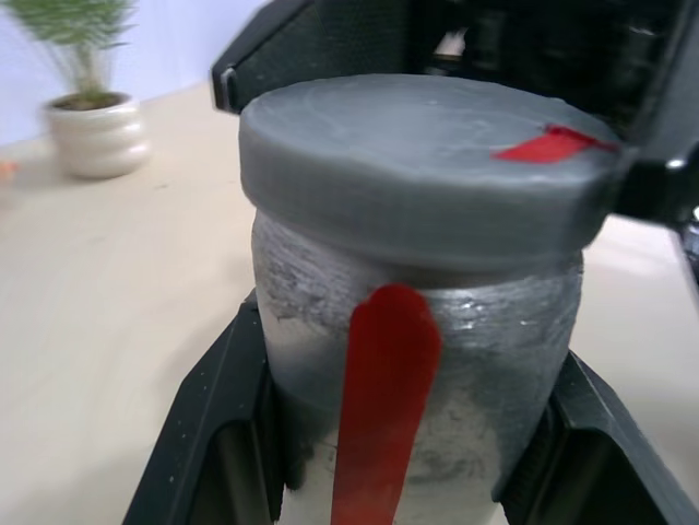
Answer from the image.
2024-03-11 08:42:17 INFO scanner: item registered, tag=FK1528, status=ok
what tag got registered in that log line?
the tag is FK1528.
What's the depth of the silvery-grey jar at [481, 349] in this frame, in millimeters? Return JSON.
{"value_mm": 54}
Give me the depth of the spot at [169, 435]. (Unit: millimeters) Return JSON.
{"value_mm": 58}
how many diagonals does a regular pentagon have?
a regular pentagon has five diagonals.
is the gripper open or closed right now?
it's closed around the container it's holding.
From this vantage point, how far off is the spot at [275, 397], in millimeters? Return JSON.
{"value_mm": 67}
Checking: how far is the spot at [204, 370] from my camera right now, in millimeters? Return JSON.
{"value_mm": 66}
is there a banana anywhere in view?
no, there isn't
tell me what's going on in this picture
a black gripper has its jaws around a silvery-grey container with a grey lid and red marks on it. behind it is a pale surface with a green plant in a whitish pot off to the left.
